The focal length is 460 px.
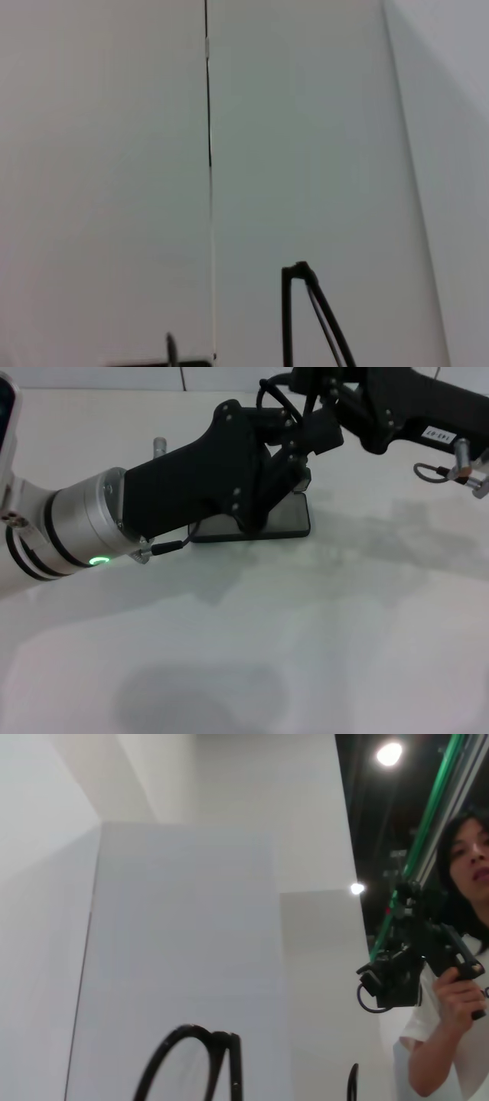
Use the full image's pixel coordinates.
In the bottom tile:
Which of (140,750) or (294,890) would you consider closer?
(140,750)

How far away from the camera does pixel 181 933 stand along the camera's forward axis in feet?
3.124

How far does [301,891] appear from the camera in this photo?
6.681 feet

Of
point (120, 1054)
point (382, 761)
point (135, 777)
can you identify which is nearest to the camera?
point (120, 1054)

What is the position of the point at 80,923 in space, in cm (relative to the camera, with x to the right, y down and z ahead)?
(-31.4, 0.7, 92.6)

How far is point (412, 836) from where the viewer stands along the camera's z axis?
15.111 ft

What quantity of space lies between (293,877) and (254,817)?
40.5 centimetres

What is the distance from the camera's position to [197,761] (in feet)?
8.190

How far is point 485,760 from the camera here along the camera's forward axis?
2.539 meters

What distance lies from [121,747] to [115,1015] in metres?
0.826

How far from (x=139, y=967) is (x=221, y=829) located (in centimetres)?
37.6

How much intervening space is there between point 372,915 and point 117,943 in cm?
489.6

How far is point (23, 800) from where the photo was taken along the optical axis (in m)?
0.754

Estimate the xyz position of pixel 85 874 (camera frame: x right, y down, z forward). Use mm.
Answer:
(-316, -92, 966)

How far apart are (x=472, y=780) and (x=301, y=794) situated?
107.7cm

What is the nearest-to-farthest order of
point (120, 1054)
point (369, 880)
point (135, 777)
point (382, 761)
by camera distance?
point (120, 1054) → point (135, 777) → point (382, 761) → point (369, 880)

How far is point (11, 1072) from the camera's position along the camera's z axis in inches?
26.24

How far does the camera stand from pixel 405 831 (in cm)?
454.5

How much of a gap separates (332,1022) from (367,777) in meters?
2.837

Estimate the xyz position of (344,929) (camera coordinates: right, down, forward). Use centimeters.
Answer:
(43.3, 4.3, 192.4)

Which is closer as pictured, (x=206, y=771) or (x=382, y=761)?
(x=206, y=771)

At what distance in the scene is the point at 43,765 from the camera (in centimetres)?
82.4

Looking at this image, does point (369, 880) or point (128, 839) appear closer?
point (128, 839)
